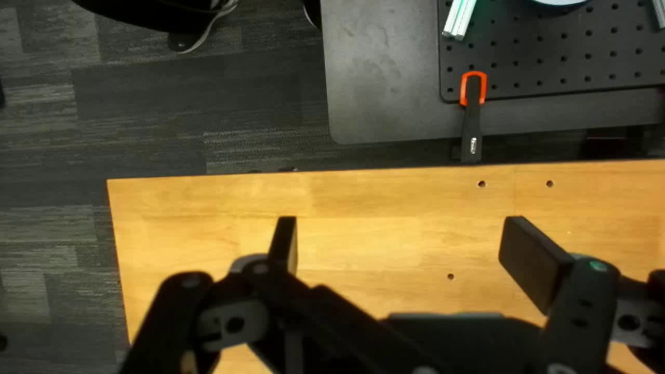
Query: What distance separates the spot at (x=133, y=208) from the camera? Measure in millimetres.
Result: 631 mm.
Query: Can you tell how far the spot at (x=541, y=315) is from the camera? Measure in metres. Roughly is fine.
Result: 0.52 m.
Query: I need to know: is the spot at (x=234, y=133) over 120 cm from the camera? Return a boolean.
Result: True
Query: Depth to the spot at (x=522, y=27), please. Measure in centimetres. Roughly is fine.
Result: 49 cm.
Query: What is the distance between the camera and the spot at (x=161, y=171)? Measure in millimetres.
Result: 1621 mm.
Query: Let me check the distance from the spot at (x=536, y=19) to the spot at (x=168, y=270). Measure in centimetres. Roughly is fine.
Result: 66 cm.
